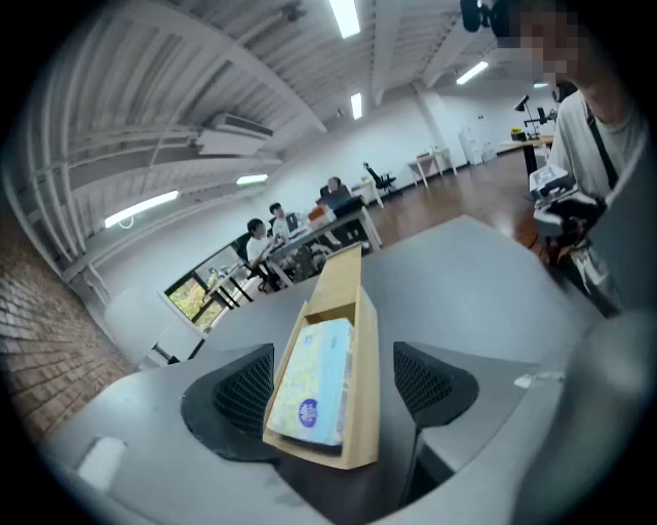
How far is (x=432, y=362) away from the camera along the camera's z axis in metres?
0.05

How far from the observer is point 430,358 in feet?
0.19

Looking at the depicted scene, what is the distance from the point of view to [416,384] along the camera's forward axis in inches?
2.48

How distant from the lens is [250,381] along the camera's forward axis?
59mm

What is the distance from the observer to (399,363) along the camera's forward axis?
0.250 feet

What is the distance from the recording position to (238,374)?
0.05 meters

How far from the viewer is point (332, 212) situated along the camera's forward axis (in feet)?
4.01

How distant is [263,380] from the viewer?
2.65 inches

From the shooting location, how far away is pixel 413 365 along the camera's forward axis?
0.07 metres
